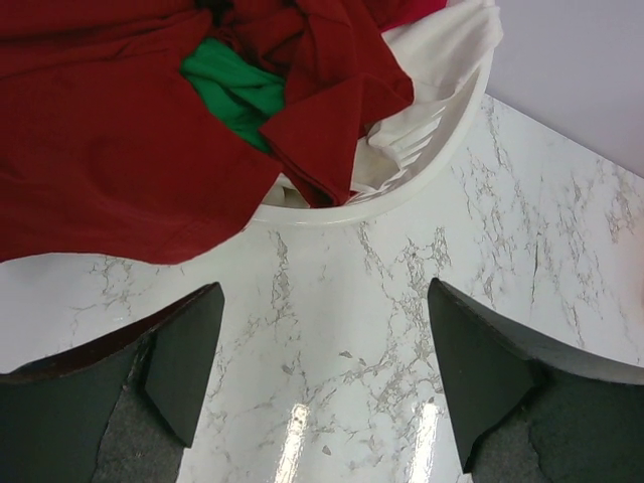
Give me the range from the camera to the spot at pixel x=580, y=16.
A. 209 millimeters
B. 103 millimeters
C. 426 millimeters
C.
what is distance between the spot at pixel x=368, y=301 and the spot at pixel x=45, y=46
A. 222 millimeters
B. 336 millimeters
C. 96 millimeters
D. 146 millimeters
B.
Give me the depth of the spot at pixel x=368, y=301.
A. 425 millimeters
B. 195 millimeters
A.
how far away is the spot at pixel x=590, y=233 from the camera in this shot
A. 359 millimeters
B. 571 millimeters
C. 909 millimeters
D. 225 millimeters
B.
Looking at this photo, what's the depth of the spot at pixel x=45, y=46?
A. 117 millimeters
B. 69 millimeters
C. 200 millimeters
C.
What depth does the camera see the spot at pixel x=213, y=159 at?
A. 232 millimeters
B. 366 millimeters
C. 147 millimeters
A.
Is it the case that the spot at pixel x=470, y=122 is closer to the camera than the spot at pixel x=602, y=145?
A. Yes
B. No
A.
